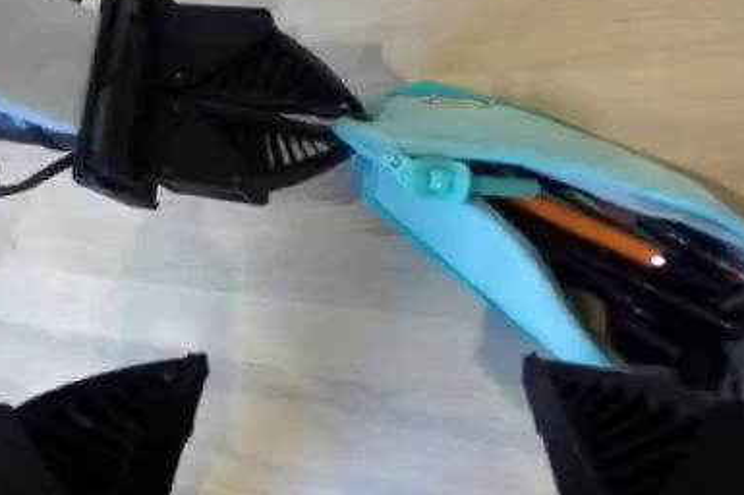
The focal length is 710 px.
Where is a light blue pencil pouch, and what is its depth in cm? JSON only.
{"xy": [458, 153], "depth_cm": 29.7}
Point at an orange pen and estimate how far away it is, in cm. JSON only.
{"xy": [605, 234], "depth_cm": 32.0}
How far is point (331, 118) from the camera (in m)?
0.346
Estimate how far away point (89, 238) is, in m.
0.538
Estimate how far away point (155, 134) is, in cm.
33.3
